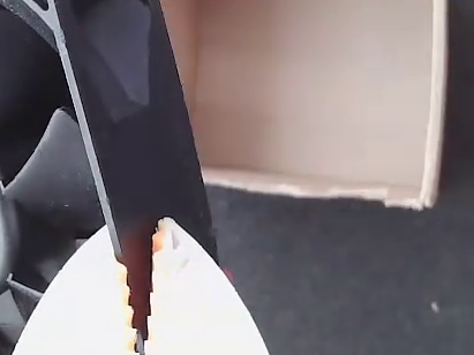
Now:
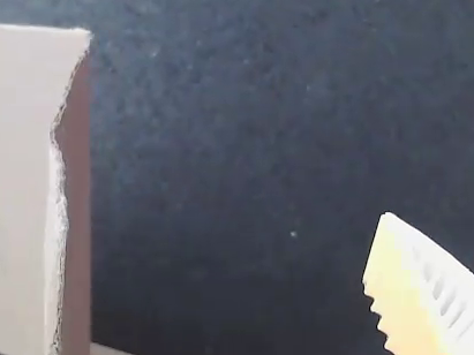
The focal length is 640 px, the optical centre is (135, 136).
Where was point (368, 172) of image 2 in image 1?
out of view
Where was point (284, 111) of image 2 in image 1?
out of view
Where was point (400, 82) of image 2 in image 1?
out of view
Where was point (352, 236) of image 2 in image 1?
out of view
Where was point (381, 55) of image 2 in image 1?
out of view
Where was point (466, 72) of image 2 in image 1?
out of view
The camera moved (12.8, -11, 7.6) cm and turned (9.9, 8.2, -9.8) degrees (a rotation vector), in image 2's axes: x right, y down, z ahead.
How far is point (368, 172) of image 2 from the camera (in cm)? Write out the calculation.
Same point in image 1: out of view, so can't triangulate
Estimated depth ≈ 29.0 cm
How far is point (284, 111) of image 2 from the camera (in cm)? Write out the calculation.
Same point in image 1: out of view, so can't triangulate
Estimated depth ≈ 31.3 cm
